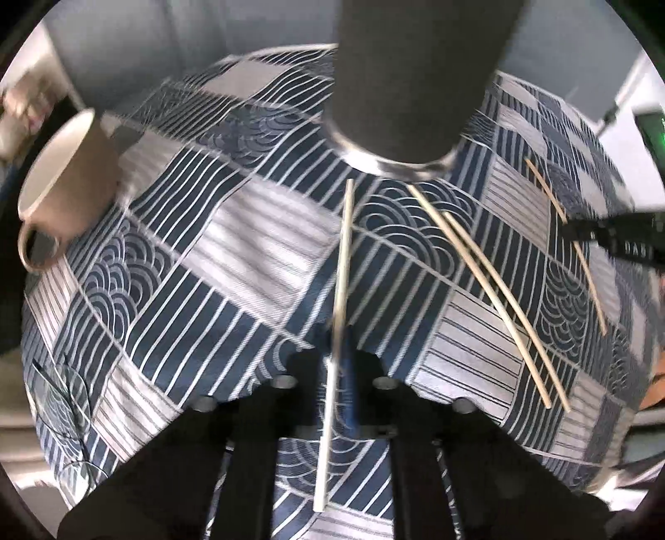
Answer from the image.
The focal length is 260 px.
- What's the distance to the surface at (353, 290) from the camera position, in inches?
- The depth is 5.3in.
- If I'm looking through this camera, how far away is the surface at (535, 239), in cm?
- The surface at (535, 239) sits about 15.6cm away.
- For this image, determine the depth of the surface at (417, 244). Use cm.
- It's 14.6cm away.
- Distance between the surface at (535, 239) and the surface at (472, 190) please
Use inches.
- Close to 2.7in.
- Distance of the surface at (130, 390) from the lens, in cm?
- I'd say 10.6cm.
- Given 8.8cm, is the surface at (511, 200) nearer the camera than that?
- no
